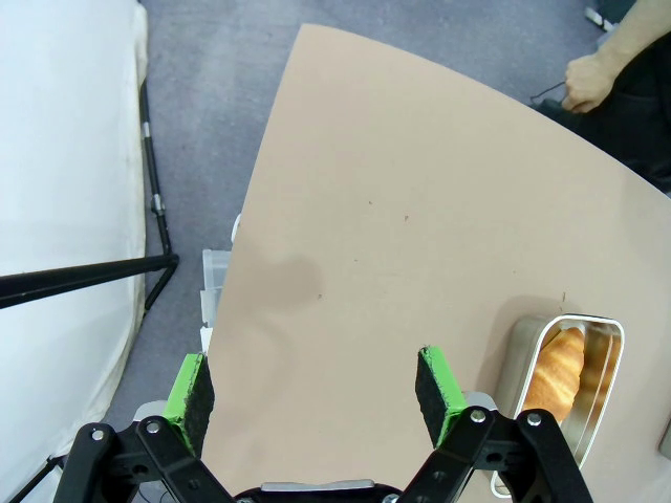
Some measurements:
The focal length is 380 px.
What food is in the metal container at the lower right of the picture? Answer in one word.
Bread
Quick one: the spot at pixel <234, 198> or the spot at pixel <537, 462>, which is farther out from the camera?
spot at pixel <234, 198>
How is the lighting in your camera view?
Bright and fairly even, with soft shadows
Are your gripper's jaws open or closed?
The gripper's jaws are open, with a wide gap between them.
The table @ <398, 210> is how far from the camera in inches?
12.0
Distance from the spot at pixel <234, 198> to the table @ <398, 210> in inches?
35.6
